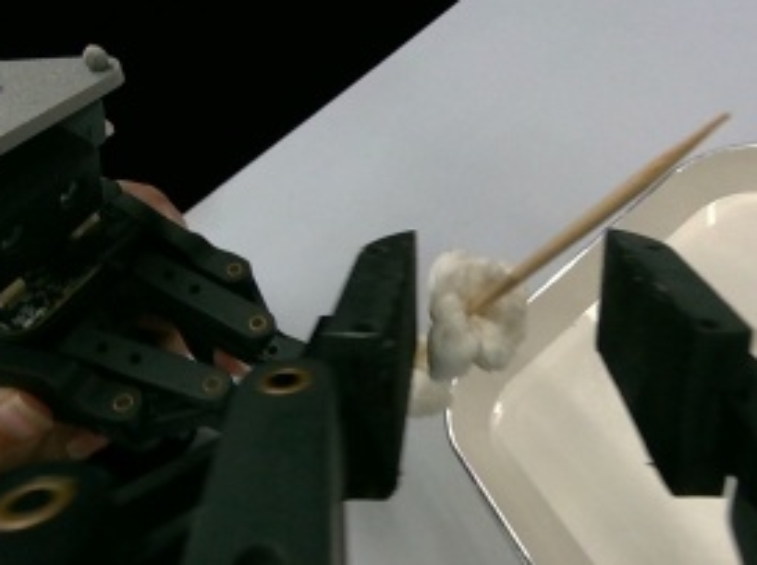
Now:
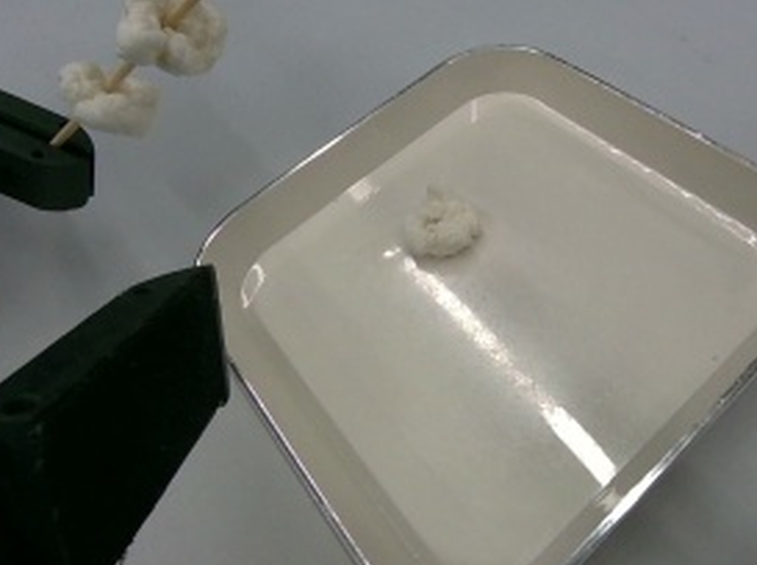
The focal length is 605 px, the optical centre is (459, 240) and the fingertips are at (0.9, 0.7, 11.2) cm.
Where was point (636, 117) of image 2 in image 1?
out of view
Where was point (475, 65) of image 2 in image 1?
[707, 169]
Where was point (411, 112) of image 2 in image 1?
[642, 226]
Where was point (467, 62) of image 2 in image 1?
[698, 167]
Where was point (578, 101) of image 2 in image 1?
out of view
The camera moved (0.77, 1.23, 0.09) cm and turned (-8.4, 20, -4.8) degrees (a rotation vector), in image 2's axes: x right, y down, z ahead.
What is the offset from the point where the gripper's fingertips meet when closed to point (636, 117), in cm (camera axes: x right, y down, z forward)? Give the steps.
In image 1: out of view, so can't triangulate
Estimated depth ≈ 19.8 cm
Right of the camera = (x − centre x) × depth / focal length = (636 − 459) × 19.8 / 605 = 5.8 cm
Down from the camera = (y − centre y) × depth / focal length = (117 − 240) × 19.8 / 605 = -4.0 cm
From the fingertips = (right, down, depth) − fingertips = (5.8, -4.0, 19.8) − (0.9, 0.7, 11.2) = (4.9, -4.7, 8.6) cm
Would closing now pinch that exact spot? no
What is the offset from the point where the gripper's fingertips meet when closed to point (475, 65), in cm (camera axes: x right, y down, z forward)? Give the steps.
In image 1: (707, 169)
Lens distortion: small
Corrected for the turn = (707, 169) rotated by (8.4, -20, 4.8) degrees = (495, 97)
Parallax in y = 97 − 65 = 32 px
Pixels from centre = 97 − 240 = -143 px
Depth = (focal length × move down − pixels from centre × move ahead) / parallax = (605 × 1.23 − (-143) × 0.09) / 32 = (744.15 − (-12.87)) / 32 = 757.02 / 32 = 23.7 cm
Right of the camera = (x − centre x) × depth / focal length = (475 − 459) × 23.7 / 605 = 0.6 cm
Down from the camera = (y − centre y) × depth / focal length = (65 − 240) × 23.7 / 605 = -6.9 cm
From the fingertips = (right, down, depth) − fingertips = (0.6, -6.9, 23.7) − (0.9, 0.7, 11.2) = (-0.3, -7.6, 12.5) cm
Would closing now pinch that exact spot? no
